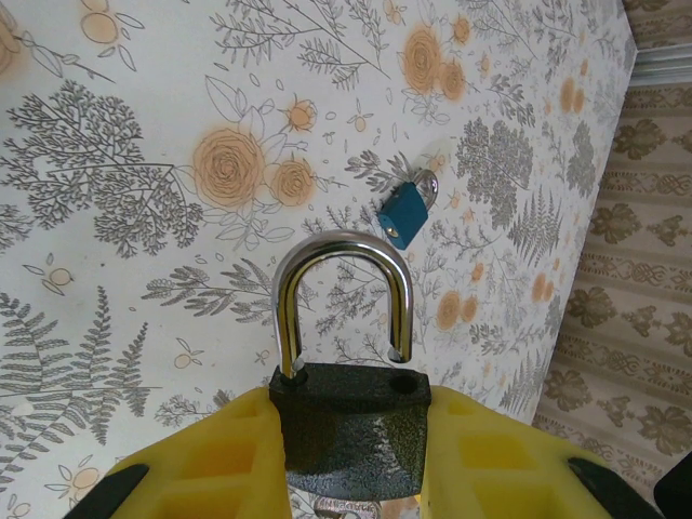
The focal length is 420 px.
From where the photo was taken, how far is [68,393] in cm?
18.6

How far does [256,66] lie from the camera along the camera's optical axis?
216 millimetres

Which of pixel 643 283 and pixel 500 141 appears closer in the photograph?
pixel 500 141

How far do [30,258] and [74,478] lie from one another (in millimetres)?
107

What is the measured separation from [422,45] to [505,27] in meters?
0.124

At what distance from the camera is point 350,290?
301 millimetres

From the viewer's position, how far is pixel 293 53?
230 mm

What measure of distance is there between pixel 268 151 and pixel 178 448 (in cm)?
18.7

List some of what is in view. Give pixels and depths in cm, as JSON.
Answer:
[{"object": "dark grey padlock", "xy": [351, 427], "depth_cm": 8.1}, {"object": "small blue padlock", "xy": [406, 213], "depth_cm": 30.6}, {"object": "silver shackle", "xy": [342, 244], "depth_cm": 7.6}]

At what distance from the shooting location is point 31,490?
18.4cm

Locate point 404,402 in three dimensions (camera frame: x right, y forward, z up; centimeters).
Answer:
(1.1, 8.1, -2.8)

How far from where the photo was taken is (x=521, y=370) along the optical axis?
572 millimetres

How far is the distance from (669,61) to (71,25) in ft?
2.640

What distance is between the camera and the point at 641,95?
0.687 metres

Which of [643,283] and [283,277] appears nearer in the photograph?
[283,277]

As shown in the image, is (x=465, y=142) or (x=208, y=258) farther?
(x=465, y=142)

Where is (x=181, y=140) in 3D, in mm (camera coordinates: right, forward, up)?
(-80, 198, 57)

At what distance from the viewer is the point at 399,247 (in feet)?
1.042
